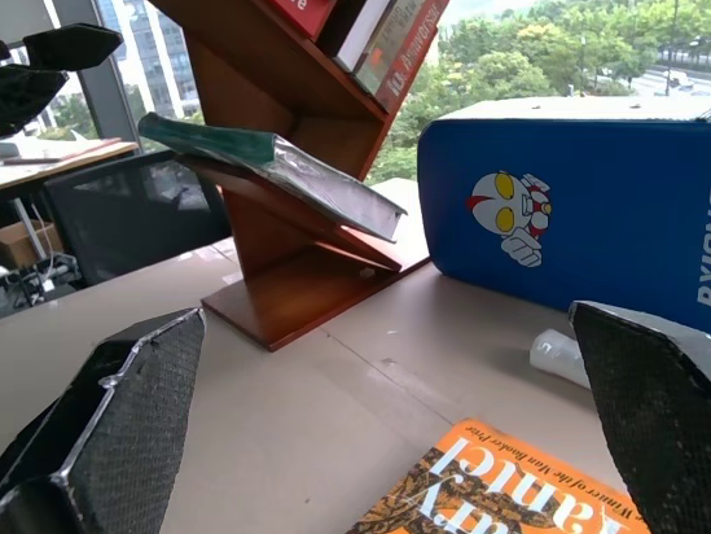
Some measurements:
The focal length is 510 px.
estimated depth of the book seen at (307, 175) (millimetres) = 383
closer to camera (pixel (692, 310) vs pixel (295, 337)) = pixel (692, 310)
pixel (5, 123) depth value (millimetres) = 387
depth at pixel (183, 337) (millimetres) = 91
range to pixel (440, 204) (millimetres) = 503
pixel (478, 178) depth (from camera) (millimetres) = 456
